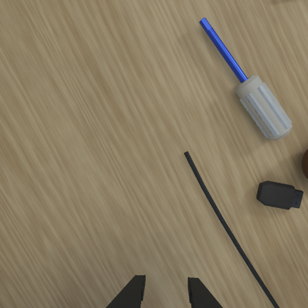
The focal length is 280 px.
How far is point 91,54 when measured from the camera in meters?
0.244

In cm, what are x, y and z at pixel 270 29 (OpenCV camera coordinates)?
(9.9, -10.5, 23.7)

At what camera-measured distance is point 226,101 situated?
0.803 ft

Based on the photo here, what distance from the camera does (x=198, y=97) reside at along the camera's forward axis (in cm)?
24.5

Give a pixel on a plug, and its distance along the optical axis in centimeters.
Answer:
(279,195), 24.0 centimeters

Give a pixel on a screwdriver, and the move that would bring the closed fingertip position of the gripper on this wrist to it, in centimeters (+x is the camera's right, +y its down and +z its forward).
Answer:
(254, 94), offset (7.2, -12.1, 5.8)

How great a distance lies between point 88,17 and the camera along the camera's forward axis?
0.241 metres

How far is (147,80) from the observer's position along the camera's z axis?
245 mm

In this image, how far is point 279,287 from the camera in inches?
10.33

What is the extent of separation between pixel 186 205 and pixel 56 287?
0.147m

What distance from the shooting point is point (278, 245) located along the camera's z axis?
0.258 meters

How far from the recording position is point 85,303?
0.270 meters

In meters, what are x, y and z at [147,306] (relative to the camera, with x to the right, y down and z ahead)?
(-0.006, 0.145, 0.269)
